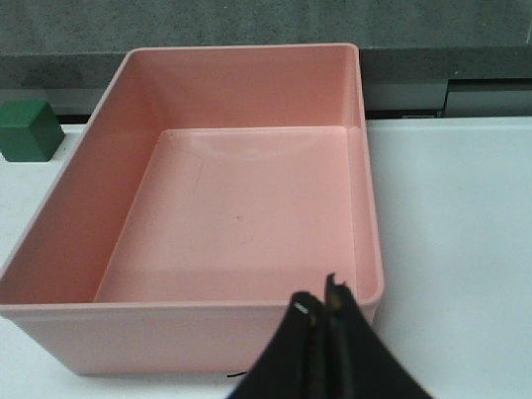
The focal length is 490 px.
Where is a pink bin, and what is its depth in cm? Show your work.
Pixel: (207, 338)
Endpoints: (36, 214), (374, 205)
Apparent size = sqrt((374 - 36)^2 + (214 - 205)^2) = 338 px
True size: about 23.7 cm
Depth = focal length * true size / apparent size = 490 * 23.7 / 338 = 34.4 cm
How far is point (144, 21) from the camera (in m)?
0.585
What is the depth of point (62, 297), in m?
0.366
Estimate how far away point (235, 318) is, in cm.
29.9
